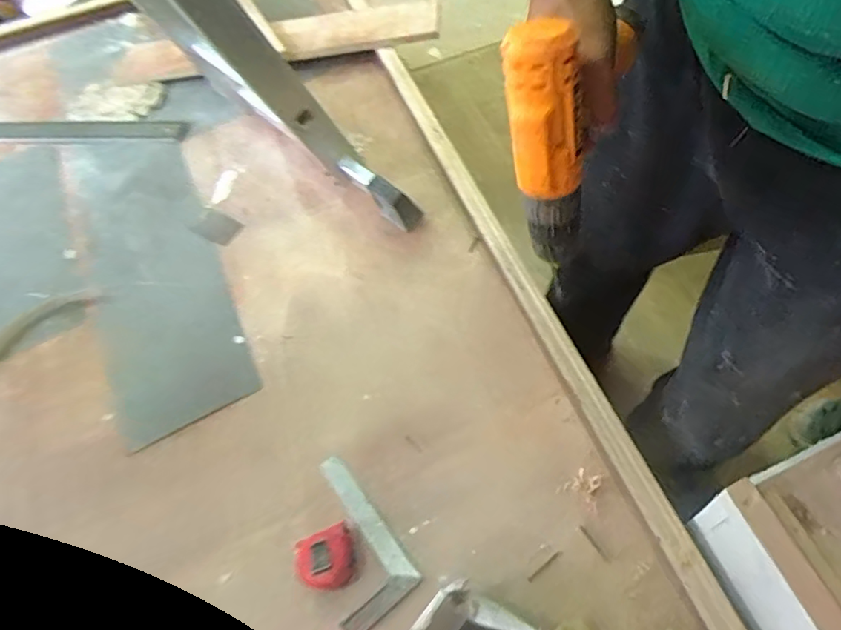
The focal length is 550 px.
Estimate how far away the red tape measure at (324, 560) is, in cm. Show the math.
Edge pixels: (333, 524), (333, 590)
Real span ≈ 7.9 cm
Apparent span = 590 − 524 = 66 px
Depth = focal length × real span ÷ apparent span = 550 × 7.9 ÷ 66 = 65.8 cm
